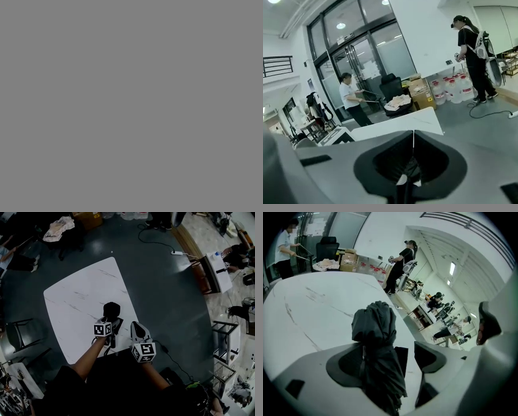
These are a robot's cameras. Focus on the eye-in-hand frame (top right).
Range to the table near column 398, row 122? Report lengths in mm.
Around 607 mm.
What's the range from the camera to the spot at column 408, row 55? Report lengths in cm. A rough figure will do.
The depth is 242 cm.
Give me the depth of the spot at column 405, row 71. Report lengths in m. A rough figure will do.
Maybe 2.62 m.
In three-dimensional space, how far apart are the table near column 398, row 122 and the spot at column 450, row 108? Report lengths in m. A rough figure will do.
They're about 1.52 m apart.
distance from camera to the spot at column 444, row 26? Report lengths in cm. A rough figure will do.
162 cm or so.
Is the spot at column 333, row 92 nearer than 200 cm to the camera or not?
no
